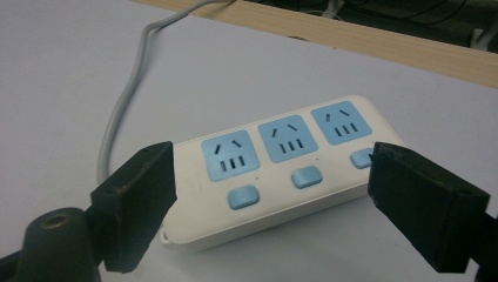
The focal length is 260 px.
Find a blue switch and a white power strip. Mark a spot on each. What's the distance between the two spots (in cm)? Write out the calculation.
Blue switch: at (307, 176), depth ~ 16.0 cm
White power strip: at (267, 172), depth ~ 16.5 cm
Gap across the image ~ 2.5 cm
Depth gap = 16.5 - 16.0 = 0.5 cm
Distance = sqrt(gap across the image**2 + depth gap**2) = sqrt(2.5**2 + 0.5**2) = 2.5 cm
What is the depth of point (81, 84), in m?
0.275
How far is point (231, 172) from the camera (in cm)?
16.7
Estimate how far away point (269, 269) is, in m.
0.160
